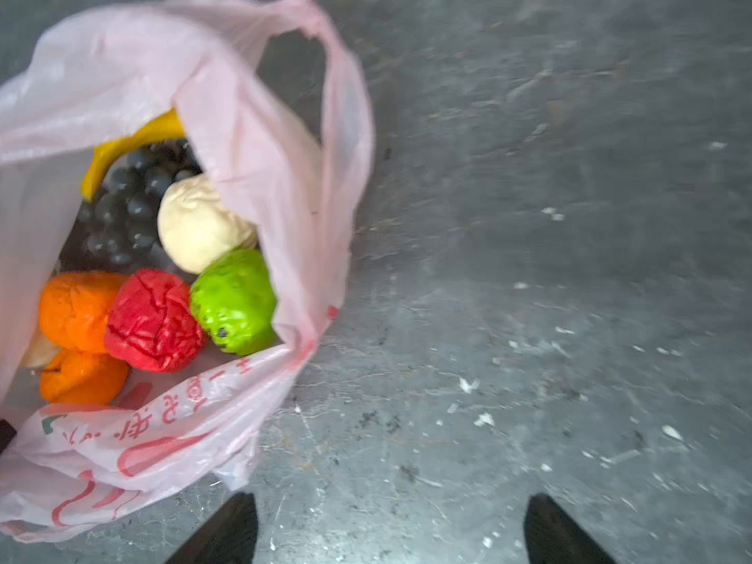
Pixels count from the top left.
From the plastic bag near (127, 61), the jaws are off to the right as seen in the photo.
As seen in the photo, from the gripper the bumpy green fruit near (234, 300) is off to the left.
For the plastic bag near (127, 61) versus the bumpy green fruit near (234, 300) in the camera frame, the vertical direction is up.
